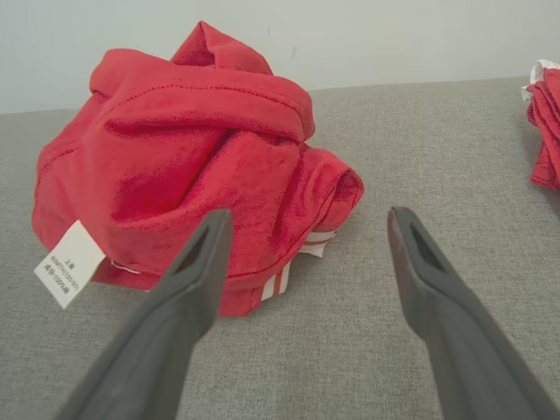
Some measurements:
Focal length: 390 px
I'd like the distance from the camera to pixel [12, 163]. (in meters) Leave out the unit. 0.41
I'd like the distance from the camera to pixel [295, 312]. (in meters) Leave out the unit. 0.21
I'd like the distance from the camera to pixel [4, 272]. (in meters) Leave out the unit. 0.28
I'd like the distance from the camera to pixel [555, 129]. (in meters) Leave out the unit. 0.23
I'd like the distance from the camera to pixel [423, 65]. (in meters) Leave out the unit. 0.56
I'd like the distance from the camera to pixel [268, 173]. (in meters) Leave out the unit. 0.19
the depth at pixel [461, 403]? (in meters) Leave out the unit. 0.06
